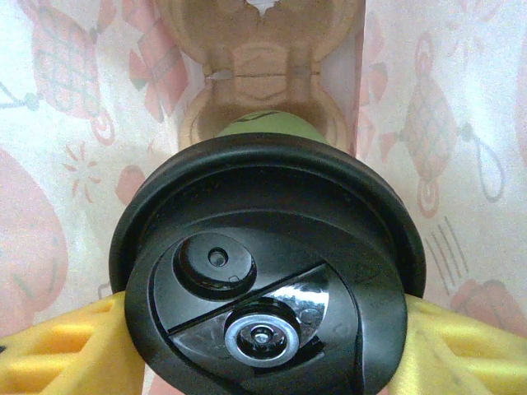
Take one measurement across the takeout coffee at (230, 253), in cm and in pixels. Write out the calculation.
Actual span ≈ 8.0 cm
Edges: (110, 253), (423, 253)
Apparent span = 423 − 110 = 313 px
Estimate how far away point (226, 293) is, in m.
0.079
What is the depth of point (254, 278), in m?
0.076
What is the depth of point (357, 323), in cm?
7.6
